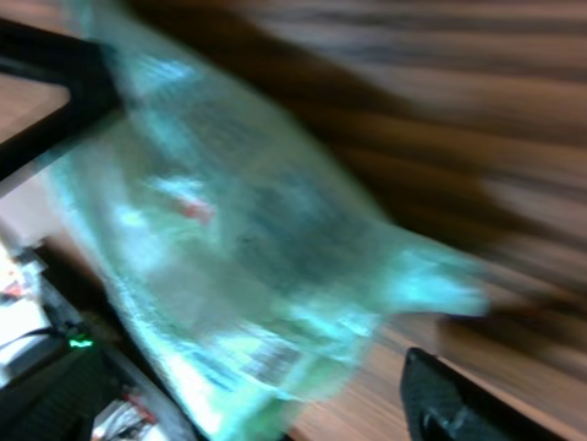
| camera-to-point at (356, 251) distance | 0.087 m |
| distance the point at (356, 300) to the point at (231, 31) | 0.067 m |
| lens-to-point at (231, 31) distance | 0.088 m |
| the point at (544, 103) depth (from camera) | 0.061 m |
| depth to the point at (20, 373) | 0.241 m |
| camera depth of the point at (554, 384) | 0.086 m |
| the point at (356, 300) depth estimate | 0.090 m |
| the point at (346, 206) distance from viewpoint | 0.086 m |
